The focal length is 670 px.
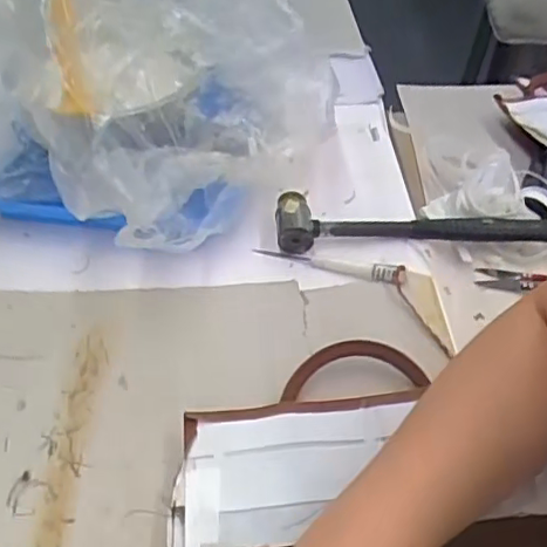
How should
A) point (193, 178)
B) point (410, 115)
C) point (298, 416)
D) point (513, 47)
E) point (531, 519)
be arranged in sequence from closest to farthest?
point (531, 519) → point (298, 416) → point (193, 178) → point (410, 115) → point (513, 47)

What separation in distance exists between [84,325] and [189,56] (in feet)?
0.694

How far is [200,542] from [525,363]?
0.685ft

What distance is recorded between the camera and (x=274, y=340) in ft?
1.673

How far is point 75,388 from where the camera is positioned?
1.573 feet

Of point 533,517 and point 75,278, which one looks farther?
point 75,278

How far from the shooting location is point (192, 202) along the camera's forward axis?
547 millimetres

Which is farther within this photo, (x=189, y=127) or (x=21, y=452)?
(x=189, y=127)

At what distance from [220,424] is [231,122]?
0.842ft

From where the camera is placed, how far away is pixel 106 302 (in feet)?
1.738

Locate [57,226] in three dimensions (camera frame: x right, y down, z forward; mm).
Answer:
(-178, -37, 586)

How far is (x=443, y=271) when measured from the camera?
0.564 meters

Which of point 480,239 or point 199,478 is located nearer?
point 199,478

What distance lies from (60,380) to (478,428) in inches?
11.72

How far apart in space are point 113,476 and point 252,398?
4.32 inches

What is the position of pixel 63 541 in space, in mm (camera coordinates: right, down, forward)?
(-123, 158, 394)

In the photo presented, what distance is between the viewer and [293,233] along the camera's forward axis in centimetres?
55.8

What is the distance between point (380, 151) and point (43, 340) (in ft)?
1.229

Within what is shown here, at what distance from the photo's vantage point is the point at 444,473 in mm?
320

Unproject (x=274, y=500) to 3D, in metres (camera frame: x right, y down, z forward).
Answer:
(0.001, 0.136, 0.392)

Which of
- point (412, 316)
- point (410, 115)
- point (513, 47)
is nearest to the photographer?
point (412, 316)

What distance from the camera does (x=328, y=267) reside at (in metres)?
0.553

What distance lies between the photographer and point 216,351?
0.505 metres
